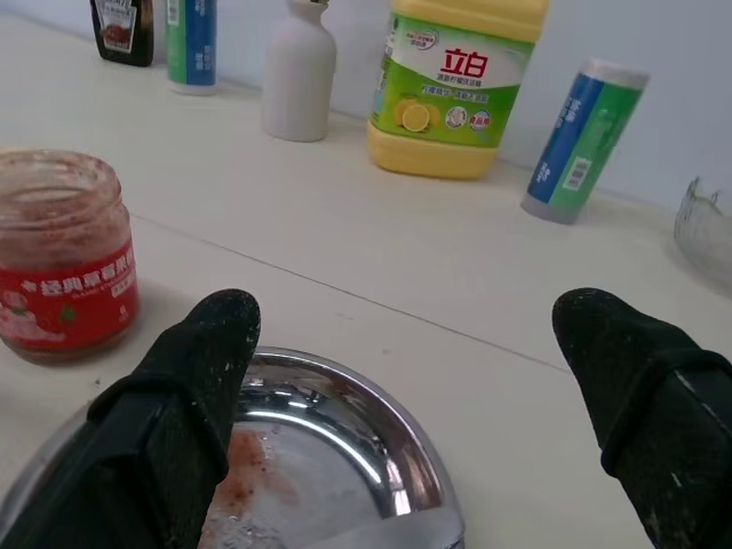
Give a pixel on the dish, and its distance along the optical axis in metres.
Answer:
[342,389], 0.203 metres

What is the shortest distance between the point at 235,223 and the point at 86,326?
0.156 metres

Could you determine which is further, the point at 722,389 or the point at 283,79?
the point at 283,79

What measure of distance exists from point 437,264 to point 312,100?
0.829 ft

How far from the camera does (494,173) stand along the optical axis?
55.4 cm

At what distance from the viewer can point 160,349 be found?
7.5 centimetres

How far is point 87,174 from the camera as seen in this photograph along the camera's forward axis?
0.200 m

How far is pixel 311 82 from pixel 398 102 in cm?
10.3

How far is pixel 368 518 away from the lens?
16.9 cm

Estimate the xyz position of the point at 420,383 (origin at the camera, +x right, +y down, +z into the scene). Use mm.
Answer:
(33, 59, 244)

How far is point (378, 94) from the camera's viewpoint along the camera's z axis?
1.490 feet

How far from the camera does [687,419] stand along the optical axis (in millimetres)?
63

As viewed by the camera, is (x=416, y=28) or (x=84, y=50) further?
(x=84, y=50)

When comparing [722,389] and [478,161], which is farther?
[478,161]

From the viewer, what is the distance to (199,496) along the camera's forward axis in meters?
0.072

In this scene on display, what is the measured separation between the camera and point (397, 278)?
1.069 feet

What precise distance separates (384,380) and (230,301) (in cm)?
15.9

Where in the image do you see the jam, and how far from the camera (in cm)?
(64, 252), 18.3 cm

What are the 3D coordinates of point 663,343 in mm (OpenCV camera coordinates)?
(50, 11, 73)
